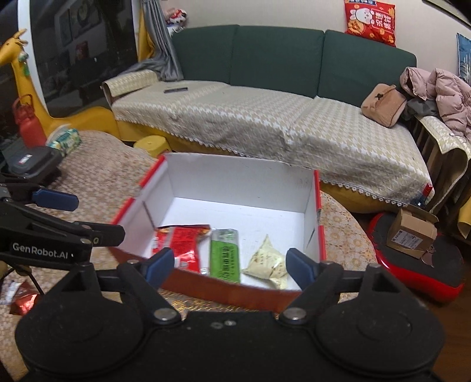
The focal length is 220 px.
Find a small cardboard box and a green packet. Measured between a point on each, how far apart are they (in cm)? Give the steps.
Small cardboard box: pixel (412, 232), depth ≈ 61.3 cm
Green packet: pixel (224, 267), depth ≈ 31.5 cm
Offset in the image plane ≈ 69.5 cm
Depth offset = 61.3 - 31.5 = 29.8 cm
Distance = sqrt(offset in the image plane^2 + depth offset^2) = sqrt(69.5^2 + 29.8^2) = 75.6 cm
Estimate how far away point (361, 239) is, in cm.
36.1
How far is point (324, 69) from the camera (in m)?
1.089
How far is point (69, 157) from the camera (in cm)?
64.1
